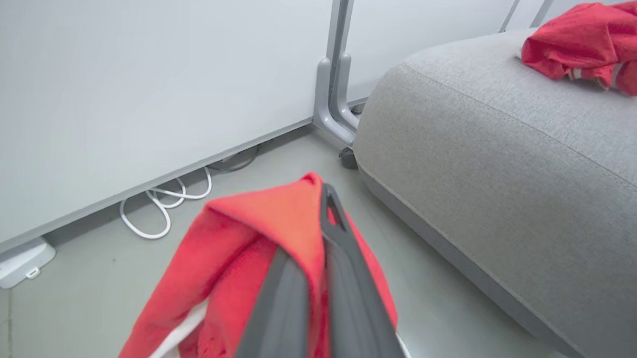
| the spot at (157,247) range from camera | 51cm |
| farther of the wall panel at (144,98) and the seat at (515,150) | The wall panel |
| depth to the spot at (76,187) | 43cm |
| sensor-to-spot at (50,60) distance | 32cm |
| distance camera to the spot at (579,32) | 31cm |
